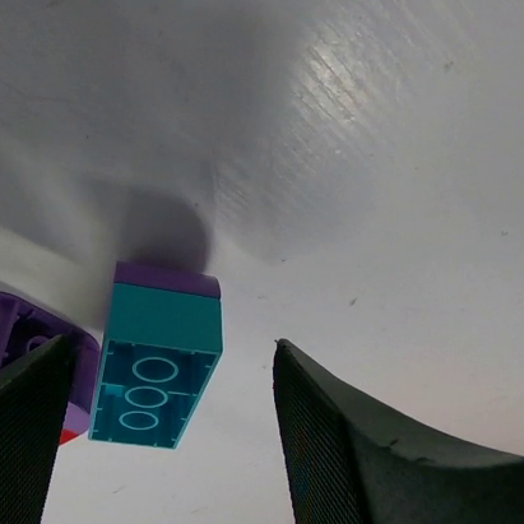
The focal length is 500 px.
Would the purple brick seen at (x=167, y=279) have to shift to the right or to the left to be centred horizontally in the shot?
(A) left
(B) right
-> (B) right
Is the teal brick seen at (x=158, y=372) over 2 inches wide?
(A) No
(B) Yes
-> (A) No
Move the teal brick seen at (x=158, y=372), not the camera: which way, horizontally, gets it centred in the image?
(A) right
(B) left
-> (A) right
